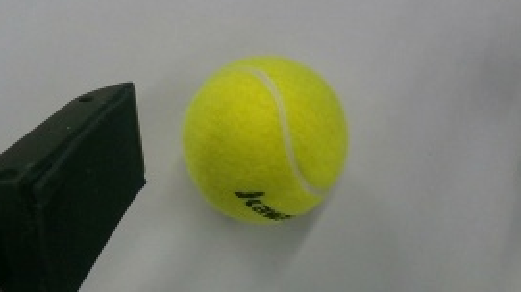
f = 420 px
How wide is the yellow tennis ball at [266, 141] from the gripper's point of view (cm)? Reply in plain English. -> Measured across, the yellow tennis ball at [266, 141] comes to 6.1 cm.
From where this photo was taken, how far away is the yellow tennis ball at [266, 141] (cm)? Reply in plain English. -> The range from the camera to the yellow tennis ball at [266, 141] is 14.1 cm.
